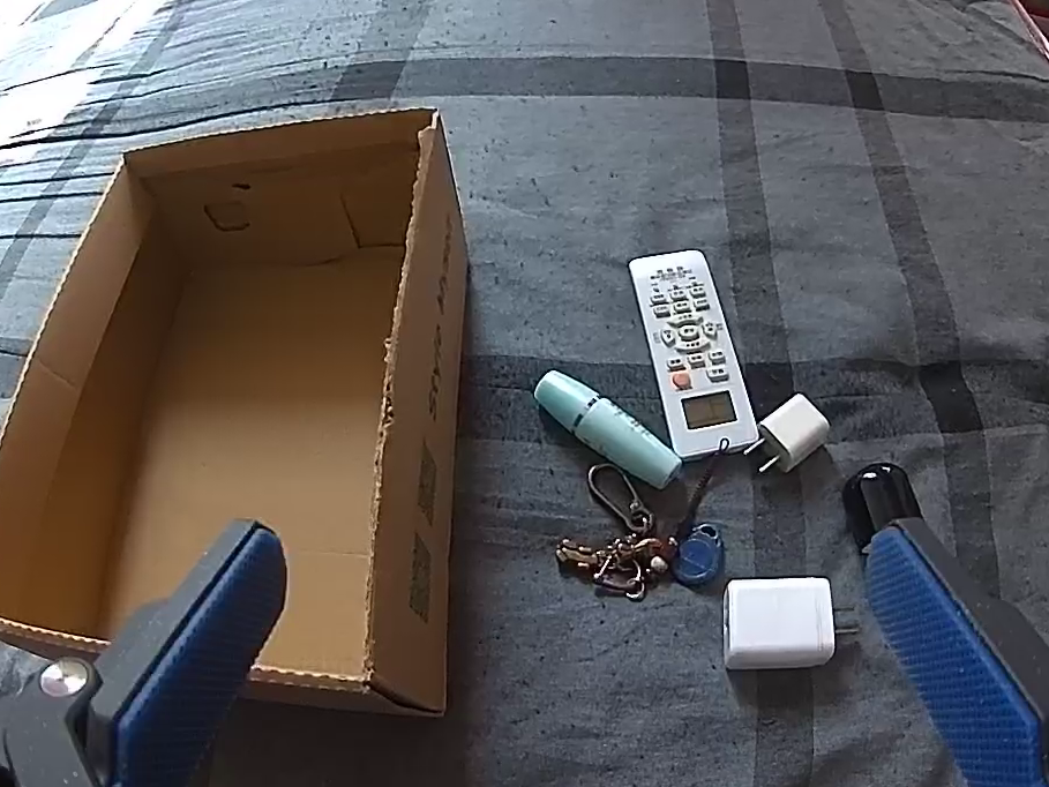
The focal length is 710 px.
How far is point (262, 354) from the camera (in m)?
0.42
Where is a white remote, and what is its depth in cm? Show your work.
Pixel: (694, 355)
Edge pixels: (652, 361), (732, 343)
Span in the image = √((732 - 652)² + (361 - 343)²) = 82 px
True span ≈ 4.8 cm
Distance from the camera = focal length × true span / span in the image = 710 × 4.8 / 82 = 41.6 cm
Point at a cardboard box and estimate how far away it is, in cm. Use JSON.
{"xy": [205, 376], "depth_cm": 41.0}
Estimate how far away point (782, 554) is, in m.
0.34
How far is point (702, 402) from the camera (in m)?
0.38
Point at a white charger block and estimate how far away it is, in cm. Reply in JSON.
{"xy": [777, 621], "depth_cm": 30.1}
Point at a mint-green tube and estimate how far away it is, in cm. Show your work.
Pixel: (591, 418)
Edge pixels: (539, 381), (674, 474)
Span in the image = √((674 - 539)² + (474 - 381)²) = 164 px
True span ≈ 8.8 cm
Distance from the camera = focal length × true span / span in the image = 710 × 8.8 / 164 = 38.1 cm
